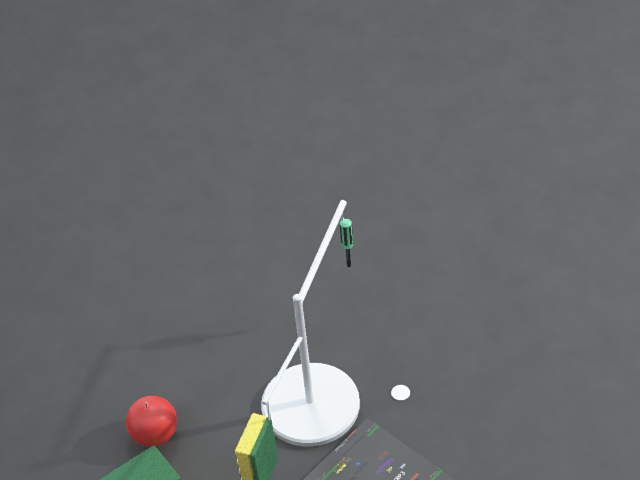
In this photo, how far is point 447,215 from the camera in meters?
1.887

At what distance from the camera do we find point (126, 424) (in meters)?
1.618

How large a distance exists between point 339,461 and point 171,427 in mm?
219

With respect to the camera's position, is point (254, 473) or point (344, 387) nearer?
point (254, 473)

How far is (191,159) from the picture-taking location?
6.603ft

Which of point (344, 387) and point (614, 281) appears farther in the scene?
point (614, 281)

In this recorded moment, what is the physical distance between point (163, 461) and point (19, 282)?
1.386 ft

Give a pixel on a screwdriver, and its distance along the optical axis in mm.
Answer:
(346,238), 1639 mm

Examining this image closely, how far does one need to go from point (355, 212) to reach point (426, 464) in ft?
1.536

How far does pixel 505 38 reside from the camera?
85.44 inches

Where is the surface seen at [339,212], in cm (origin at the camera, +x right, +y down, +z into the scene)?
(2.5, -3.5, 160.0)

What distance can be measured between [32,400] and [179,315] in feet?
0.770

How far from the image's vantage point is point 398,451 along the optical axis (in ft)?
5.218

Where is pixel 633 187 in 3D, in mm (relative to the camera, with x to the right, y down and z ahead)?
(472, -79, 1901)

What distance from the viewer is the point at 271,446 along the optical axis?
4.993 feet

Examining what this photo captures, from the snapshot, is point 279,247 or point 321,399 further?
point 279,247

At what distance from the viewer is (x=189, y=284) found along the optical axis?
71.95 inches

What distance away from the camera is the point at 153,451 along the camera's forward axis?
159.7 cm
